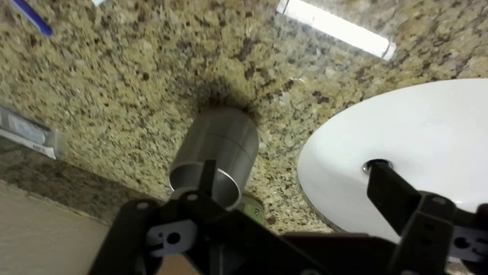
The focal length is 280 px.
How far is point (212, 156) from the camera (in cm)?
27.8
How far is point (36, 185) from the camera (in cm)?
50.0
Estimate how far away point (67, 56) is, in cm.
37.1
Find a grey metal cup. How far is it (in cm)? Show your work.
Pixel: (221, 139)
Opposite edges: (183, 141), (251, 166)
Size in pixels = sqrt((251 - 183)^2 + (166 - 141)^2) = 72 px
True size ≈ 7.9 cm
Depth = focal length * true size / size in pixels = 280 * 7.9 / 72 = 30.7 cm
